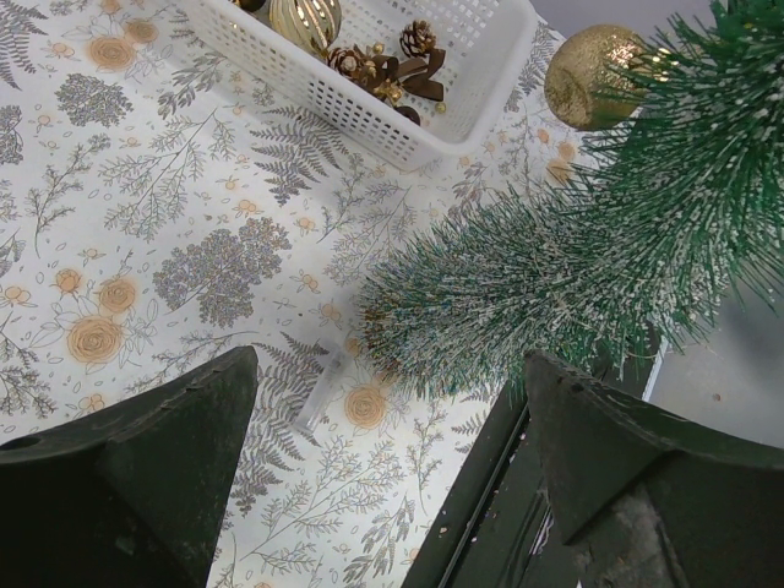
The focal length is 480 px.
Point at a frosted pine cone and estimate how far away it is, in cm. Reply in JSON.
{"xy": [418, 37], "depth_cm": 55.9}
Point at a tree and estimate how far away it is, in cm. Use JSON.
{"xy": [565, 272], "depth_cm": 20.3}
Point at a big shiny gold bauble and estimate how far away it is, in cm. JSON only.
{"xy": [309, 23], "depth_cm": 48.0}
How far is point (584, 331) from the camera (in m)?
0.23
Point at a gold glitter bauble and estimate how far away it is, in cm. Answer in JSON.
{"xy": [578, 72], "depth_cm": 17.1}
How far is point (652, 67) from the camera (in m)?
0.16
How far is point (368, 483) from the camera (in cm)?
43.1
